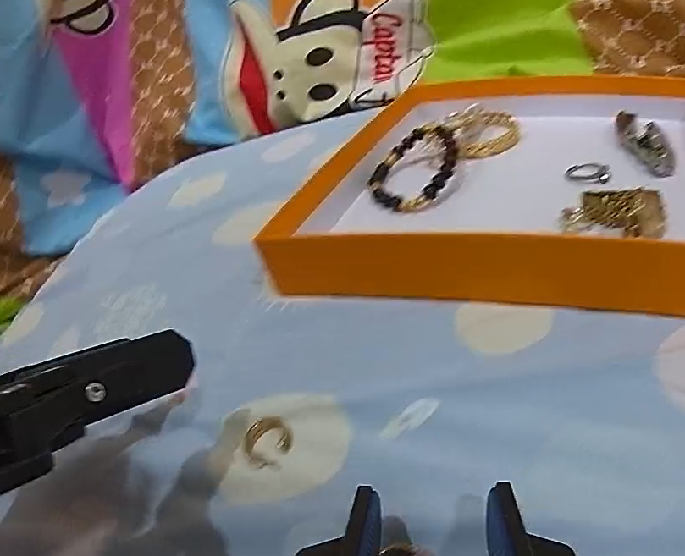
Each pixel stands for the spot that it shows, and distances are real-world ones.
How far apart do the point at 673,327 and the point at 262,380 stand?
154 mm

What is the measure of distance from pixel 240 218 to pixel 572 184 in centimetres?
20.1

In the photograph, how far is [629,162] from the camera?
25.4 centimetres

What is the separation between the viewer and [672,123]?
0.280 metres

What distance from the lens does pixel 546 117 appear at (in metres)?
0.328

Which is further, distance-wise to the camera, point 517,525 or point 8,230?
point 8,230

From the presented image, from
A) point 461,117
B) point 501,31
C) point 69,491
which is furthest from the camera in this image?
point 501,31

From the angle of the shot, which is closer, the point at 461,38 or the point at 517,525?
the point at 517,525

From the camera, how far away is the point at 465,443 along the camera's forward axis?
14.7 centimetres

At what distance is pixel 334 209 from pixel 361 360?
11.3 centimetres

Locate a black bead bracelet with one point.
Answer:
(418, 170)

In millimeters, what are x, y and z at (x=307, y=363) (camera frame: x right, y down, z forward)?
(-14, 32, 200)

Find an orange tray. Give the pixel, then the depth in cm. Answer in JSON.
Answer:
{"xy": [515, 284], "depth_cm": 18.2}

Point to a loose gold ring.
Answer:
(268, 438)

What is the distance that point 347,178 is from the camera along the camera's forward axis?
0.955ft

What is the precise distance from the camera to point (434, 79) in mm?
440

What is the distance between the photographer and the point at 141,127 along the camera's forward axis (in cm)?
56.9

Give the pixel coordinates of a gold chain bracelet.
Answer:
(489,131)

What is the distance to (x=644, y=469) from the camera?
11.8 cm

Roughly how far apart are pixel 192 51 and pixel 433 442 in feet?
1.728

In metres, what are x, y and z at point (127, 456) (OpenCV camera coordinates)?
(-0.091, 0.068, 0.194)
